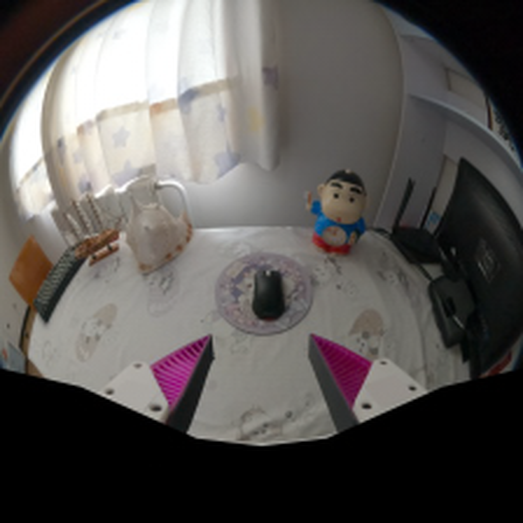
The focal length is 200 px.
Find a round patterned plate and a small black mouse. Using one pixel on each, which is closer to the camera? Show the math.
Round patterned plate: pixel (234, 286), depth ≈ 47.1 cm
Small black mouse: pixel (267, 302), depth ≈ 41.7 cm
Compare the depths: 41.7 < 47.1
Closer to the camera: small black mouse
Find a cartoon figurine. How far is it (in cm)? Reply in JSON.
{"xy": [339, 225], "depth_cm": 47.0}
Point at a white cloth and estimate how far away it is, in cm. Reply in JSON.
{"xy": [370, 300], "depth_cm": 44.3}
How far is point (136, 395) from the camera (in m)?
0.064
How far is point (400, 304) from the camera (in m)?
0.426
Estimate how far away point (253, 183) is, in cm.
75.6
